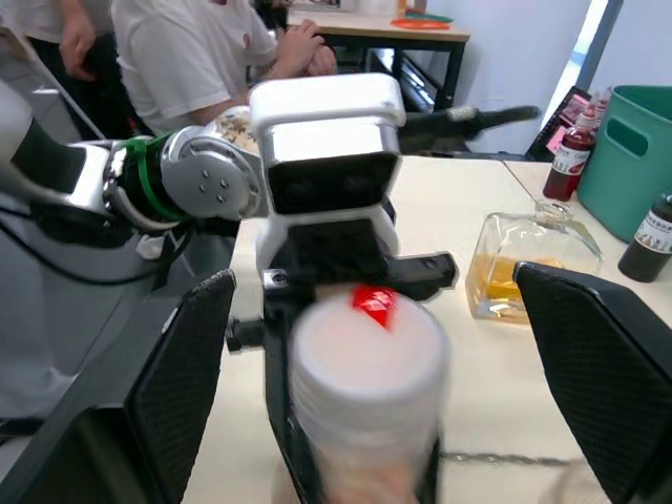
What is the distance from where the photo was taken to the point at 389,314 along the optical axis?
4.42 inches

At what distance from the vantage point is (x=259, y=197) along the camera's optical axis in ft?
0.847

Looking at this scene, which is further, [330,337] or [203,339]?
[330,337]

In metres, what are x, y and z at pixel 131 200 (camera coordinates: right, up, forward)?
(-0.137, 0.033, 0.277)

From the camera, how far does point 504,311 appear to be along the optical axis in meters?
0.376

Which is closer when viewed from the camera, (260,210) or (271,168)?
(271,168)

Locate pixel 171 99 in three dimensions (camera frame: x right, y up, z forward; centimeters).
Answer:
(-34.2, 31.3, 86.0)

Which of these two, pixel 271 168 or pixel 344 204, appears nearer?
pixel 271 168

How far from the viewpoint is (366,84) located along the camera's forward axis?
0.124 metres

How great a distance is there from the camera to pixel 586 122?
53.0 cm

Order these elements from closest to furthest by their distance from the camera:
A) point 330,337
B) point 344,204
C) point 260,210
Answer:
point 330,337
point 344,204
point 260,210

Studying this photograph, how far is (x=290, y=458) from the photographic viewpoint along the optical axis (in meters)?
0.115

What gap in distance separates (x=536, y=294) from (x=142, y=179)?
9.81 inches

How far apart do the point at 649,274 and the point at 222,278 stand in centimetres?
50.0

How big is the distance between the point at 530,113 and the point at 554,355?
112 millimetres

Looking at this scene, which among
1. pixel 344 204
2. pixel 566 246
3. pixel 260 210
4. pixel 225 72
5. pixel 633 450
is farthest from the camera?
pixel 225 72

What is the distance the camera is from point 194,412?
75 mm

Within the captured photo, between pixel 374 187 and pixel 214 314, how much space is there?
2.95 inches

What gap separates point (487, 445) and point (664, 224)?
305mm

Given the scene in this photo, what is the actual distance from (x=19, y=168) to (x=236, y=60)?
747 mm

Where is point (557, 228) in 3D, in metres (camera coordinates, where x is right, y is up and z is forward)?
(0.194, 0.018, 0.356)

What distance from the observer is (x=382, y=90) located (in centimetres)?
12.4

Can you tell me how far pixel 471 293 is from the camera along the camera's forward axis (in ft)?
1.299
